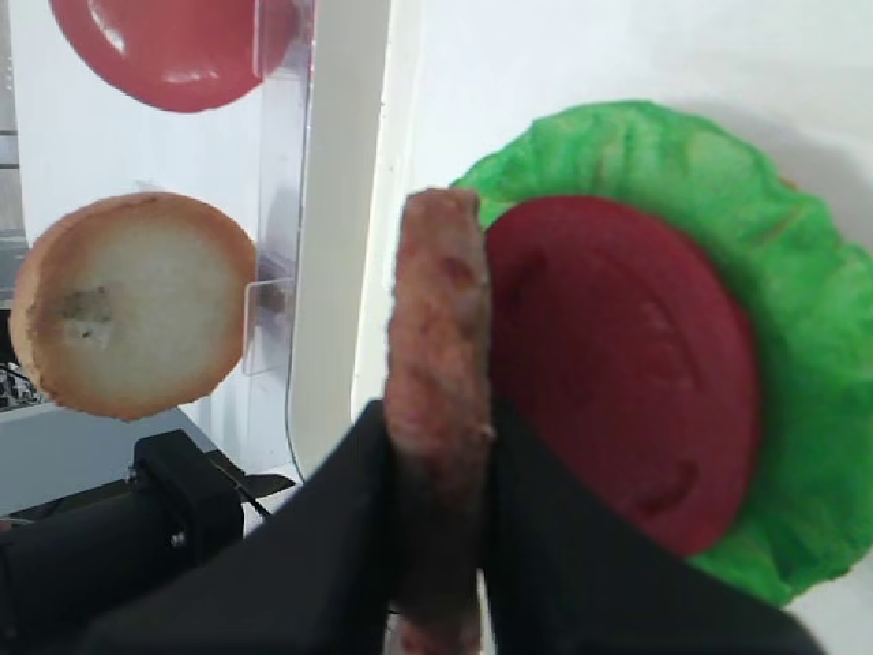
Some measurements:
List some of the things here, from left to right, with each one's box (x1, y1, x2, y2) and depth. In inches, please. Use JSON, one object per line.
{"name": "bread bun", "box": [10, 192, 255, 420], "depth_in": 10.2}
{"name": "red tomato slice", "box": [52, 0, 296, 112], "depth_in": 8.9}
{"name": "green lettuce leaf", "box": [456, 101, 873, 605], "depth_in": 5.0}
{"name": "red tomato slice", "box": [487, 196, 760, 555], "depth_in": 5.6}

